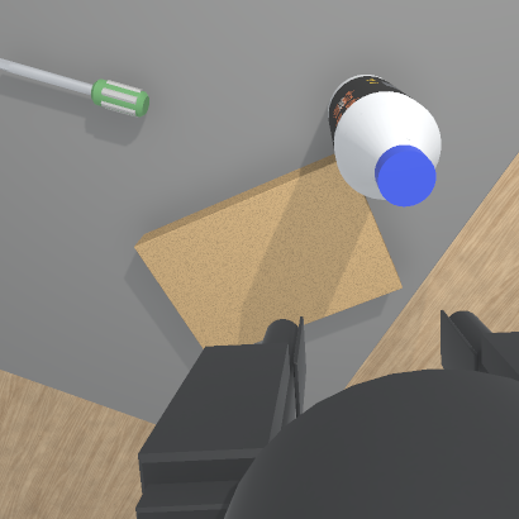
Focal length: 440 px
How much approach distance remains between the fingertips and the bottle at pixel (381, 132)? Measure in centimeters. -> 10.5 cm
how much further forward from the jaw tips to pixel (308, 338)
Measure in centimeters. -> 33.4 cm
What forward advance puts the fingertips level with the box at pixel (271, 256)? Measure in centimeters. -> 27.1 cm
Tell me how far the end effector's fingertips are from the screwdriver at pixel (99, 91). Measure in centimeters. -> 33.3 cm
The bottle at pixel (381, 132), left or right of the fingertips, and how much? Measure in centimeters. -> 1.5 cm right
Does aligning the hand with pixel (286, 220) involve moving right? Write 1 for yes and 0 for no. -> 0
